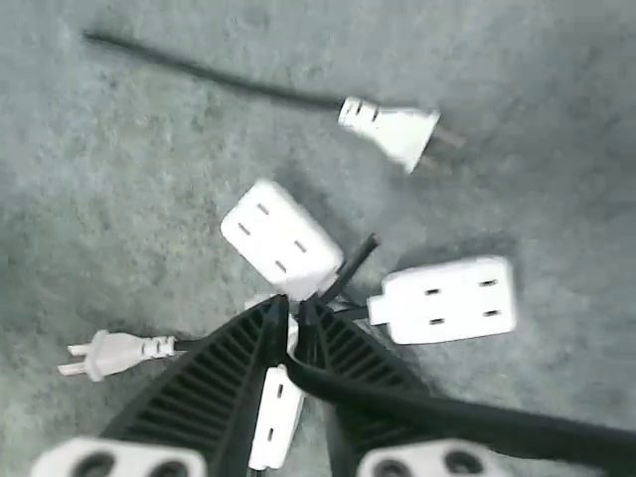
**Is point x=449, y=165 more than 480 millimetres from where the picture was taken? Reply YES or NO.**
NO

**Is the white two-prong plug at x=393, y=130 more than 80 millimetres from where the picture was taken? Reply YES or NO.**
YES

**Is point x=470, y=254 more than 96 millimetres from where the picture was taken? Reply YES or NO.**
YES

